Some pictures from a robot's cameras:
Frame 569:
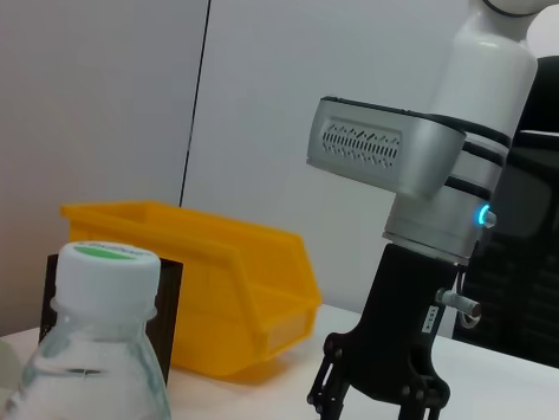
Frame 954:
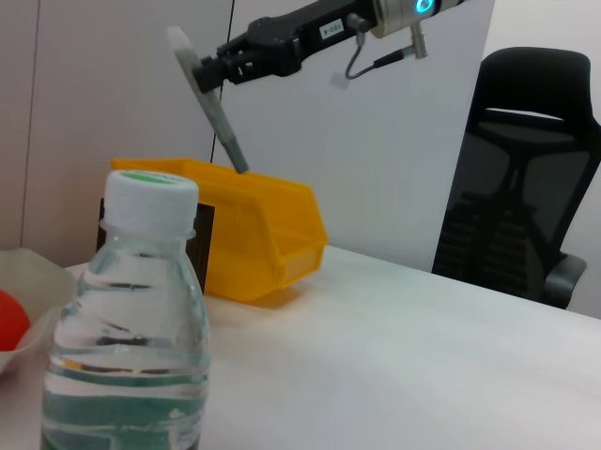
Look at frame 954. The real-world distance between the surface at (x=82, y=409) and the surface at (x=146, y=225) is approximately 6.4 cm.
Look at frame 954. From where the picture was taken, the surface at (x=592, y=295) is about 179.6 cm away.
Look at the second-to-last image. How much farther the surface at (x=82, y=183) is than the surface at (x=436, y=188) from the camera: 39.0 cm.
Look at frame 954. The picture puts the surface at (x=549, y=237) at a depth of 161.8 cm.
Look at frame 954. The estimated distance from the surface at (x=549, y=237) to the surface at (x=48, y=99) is 141.2 cm.
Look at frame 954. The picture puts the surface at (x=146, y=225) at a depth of 18.9 cm.
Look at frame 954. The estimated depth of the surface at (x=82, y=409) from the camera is 18.9 cm.
